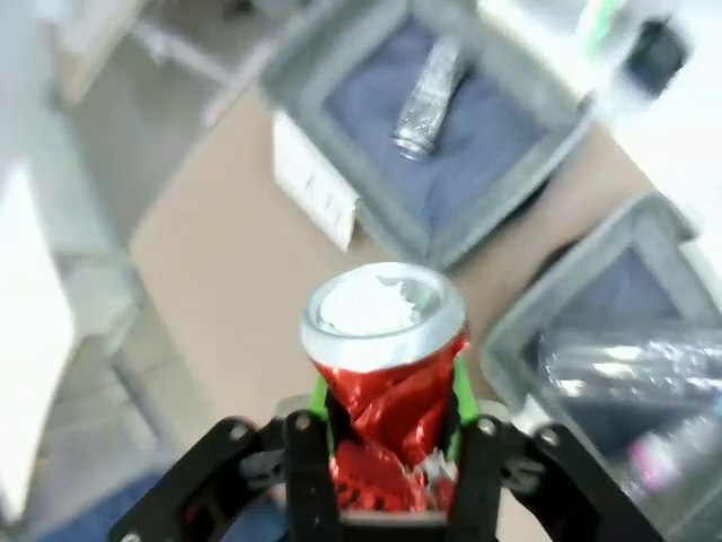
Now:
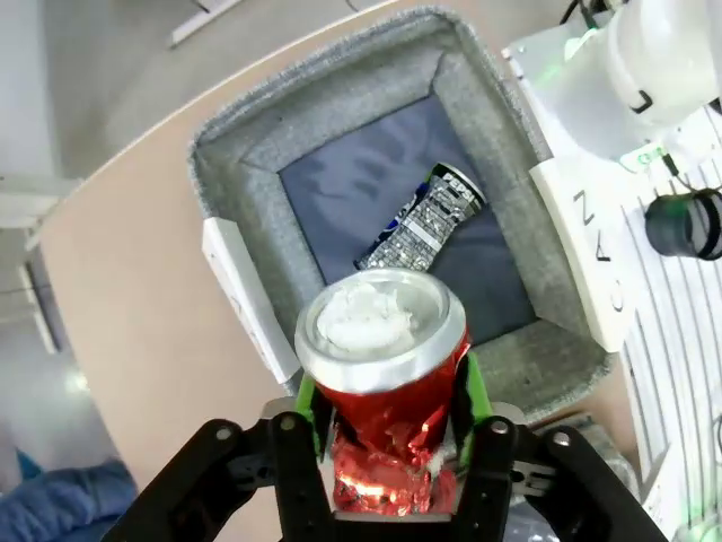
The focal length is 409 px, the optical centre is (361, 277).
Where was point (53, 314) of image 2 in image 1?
[148, 405]
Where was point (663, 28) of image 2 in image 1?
out of view
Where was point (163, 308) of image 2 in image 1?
[252, 253]
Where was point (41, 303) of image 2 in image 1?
[134, 397]
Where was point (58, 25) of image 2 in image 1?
[89, 149]
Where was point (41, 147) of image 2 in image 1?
[104, 256]
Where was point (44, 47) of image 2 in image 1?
[82, 171]
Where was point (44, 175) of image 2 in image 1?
[113, 279]
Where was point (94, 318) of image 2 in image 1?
[191, 294]
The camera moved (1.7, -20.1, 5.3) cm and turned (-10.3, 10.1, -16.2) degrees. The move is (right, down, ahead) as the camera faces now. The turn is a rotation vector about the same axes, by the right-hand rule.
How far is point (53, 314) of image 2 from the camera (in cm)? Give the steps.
In image 1: (148, 405)
Lens distortion: too large to triangulate
Depth by eye ≈ 149.4 cm
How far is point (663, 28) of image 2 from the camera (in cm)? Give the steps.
In image 1: out of view, so can't triangulate
Depth by eye ≈ 19.2 cm
